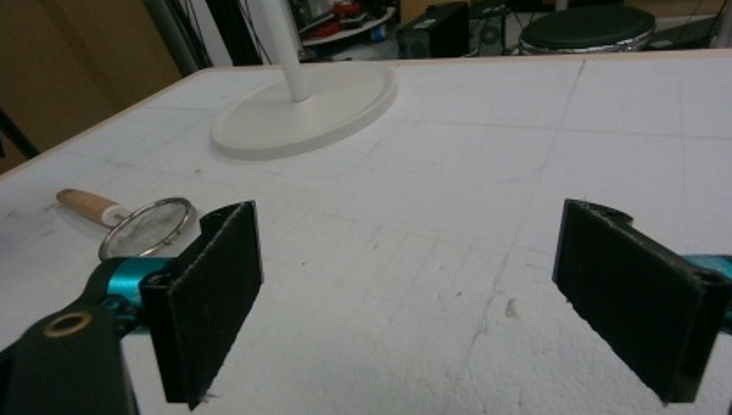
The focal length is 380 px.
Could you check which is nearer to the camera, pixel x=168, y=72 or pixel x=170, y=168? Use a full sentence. Of pixel x=168, y=72 and pixel x=170, y=168, nearest the camera position is pixel x=170, y=168.
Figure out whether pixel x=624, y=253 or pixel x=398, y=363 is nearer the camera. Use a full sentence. In the depth comparison of pixel x=398, y=363 and pixel x=624, y=253, the closer one is pixel x=624, y=253.
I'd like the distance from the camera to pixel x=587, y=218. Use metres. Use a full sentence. The distance from the camera to pixel x=587, y=218 is 0.084 m.
